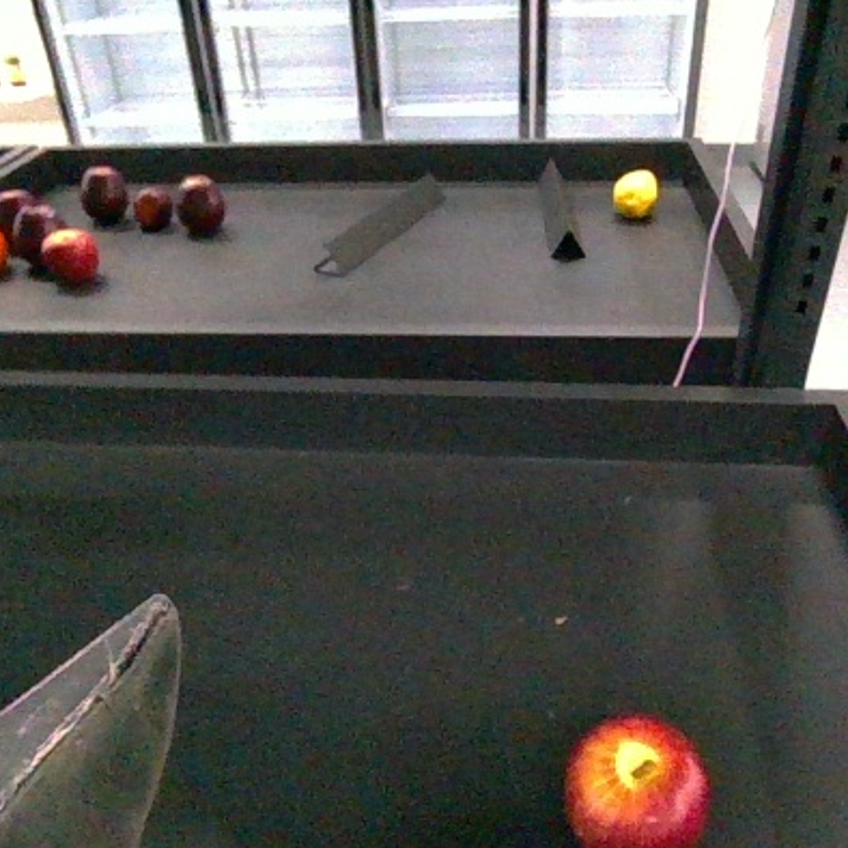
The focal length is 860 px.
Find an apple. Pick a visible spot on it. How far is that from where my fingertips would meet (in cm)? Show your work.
Where the fingertips would meet: pixel (528, 633), depth: about 10.0 cm
Apple: pixel (638, 793), depth: about 45.7 cm
Ahead = object depth - fingertip depth = 45.7 - 10.0 = 35.7 cm
Right of the fingertips: about 8.7 cm
Down from the fingertips: about 16.6 cm
Straight-line distance = sqrt(ahead^2 + right^2 + down^2) = sqrt(35.7^2 + 8.7^2 + 16.6^2) = 40.3 cm
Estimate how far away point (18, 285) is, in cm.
118.7
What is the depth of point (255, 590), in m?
0.677
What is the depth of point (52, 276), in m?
1.196
